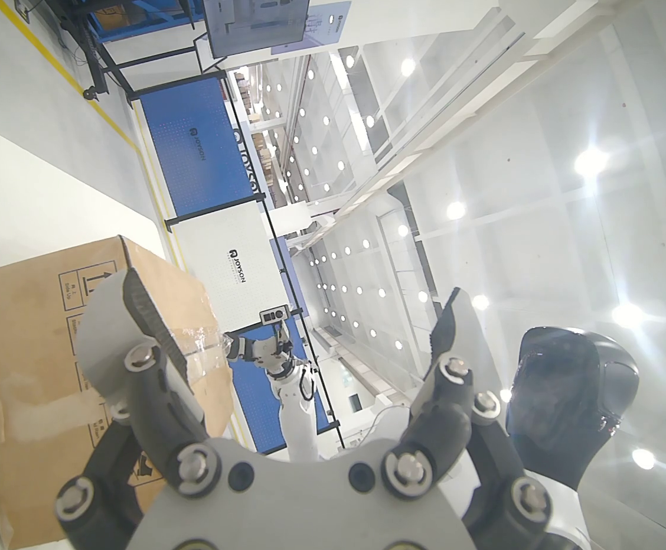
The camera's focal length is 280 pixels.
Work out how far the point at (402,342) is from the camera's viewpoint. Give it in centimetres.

667.5

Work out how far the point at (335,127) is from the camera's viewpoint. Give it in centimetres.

606.6

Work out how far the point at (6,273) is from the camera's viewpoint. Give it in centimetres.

19.7

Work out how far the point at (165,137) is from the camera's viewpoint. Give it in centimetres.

249.2

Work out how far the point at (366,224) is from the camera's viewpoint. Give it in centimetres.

674.3

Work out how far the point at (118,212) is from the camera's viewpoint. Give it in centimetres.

57.0

